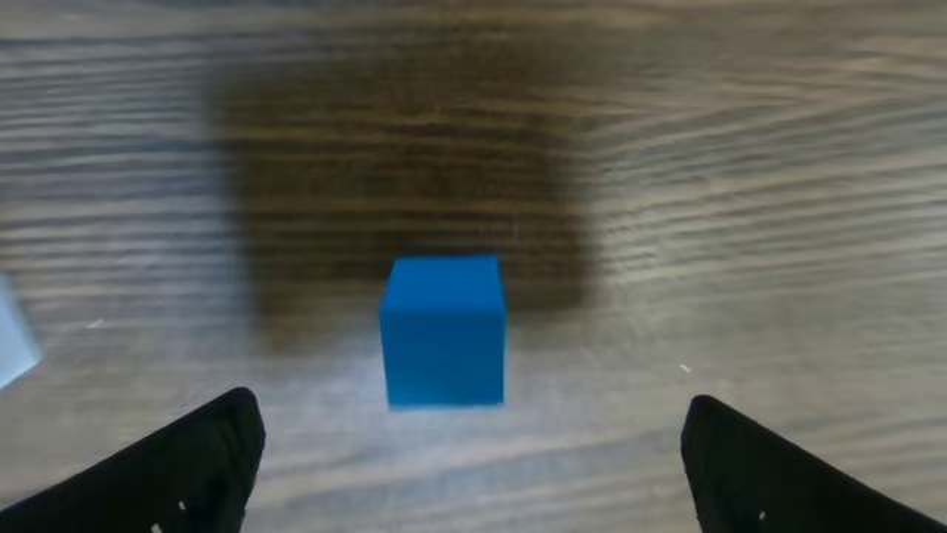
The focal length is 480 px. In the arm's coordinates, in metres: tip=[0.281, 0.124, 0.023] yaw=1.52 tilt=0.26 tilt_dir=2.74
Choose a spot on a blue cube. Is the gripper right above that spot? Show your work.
Blue cube: at (441, 313)
Where the gripper would land: (475, 392)
Error right in the image ≈ -0.007 m
Error up in the image ≈ 0.020 m
Image right, in the arm's axes = (cos(yaw), sin(yaw)) = (cos(1.52), sin(1.52)) = (0.051, 0.999)
Image up, in the arm's axes = (-sin(yaw), cos(yaw)) = (-0.999, 0.051)
Move = error right * image right + error up * image up = -0.007 * (0.051, 0.999) + 0.020 * (-0.999, 0.051) = (-0.020, -0.006) m
Goal = tip + move = (0.281, 0.124) + (-0.020, -0.006) = (0.261, 0.118) m
Distance to move = sqrt((-0.020)^2 + (-0.006)^2) = 0.021 m
Lined up (within 0.02 m)? 0.021 >= 0.02, so no
